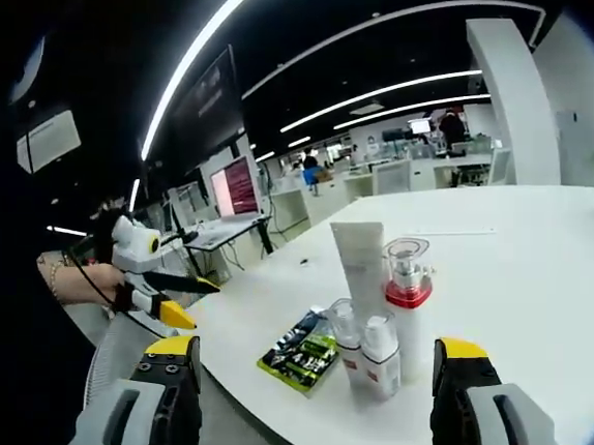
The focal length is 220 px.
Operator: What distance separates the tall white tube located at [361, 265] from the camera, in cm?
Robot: approximately 19.7 centimetres
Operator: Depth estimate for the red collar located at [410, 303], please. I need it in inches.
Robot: approximately 6.0 inches
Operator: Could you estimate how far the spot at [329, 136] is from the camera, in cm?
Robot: approximately 569.6 centimetres
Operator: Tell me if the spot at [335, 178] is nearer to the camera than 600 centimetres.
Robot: yes
